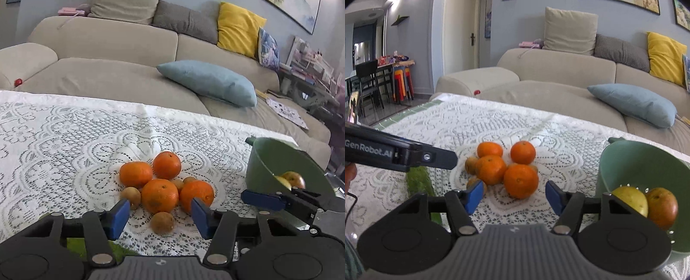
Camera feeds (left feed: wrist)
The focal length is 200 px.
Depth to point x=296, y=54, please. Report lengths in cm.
153.6 centimetres
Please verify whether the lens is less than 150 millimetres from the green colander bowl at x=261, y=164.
No
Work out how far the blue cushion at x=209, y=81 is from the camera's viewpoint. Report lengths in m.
0.785 metres
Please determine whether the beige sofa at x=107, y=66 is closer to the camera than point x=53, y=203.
No
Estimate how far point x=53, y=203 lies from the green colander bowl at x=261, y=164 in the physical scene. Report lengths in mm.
289 millimetres
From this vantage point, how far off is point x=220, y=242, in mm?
69 millimetres
